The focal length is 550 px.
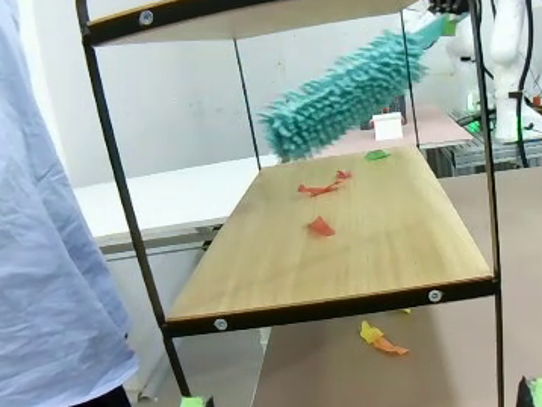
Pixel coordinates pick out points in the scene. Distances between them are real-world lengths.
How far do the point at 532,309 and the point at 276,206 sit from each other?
29.6cm

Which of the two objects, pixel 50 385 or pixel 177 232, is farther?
pixel 177 232

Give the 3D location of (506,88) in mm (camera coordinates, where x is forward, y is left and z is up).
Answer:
(1853, -853, 440)

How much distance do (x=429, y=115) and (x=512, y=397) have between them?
1.993 m

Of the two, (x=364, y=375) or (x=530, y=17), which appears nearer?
(x=364, y=375)

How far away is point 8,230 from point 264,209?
0.238 meters

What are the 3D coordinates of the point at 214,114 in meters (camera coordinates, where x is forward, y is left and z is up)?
(3.518, 0.375, 0.583)

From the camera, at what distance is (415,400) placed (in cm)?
43.9

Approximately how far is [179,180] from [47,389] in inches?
44.64

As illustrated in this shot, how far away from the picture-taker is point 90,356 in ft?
1.728

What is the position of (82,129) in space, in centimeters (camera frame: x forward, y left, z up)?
(201.8, 72.8, 29.3)

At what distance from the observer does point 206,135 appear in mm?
3559

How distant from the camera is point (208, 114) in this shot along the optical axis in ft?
11.552

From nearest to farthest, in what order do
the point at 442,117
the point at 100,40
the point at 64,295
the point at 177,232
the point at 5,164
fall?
the point at 100,40
the point at 5,164
the point at 64,295
the point at 177,232
the point at 442,117

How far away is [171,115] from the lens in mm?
3039

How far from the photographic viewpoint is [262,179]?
622 mm

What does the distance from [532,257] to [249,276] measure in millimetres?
454

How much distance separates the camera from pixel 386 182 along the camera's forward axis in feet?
1.707

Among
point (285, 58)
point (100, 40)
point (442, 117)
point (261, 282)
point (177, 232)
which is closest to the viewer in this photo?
point (100, 40)

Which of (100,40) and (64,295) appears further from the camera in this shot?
(64,295)

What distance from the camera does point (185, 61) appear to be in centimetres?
339.3

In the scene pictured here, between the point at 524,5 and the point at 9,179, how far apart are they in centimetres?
180.1

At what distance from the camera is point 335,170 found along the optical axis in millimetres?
603
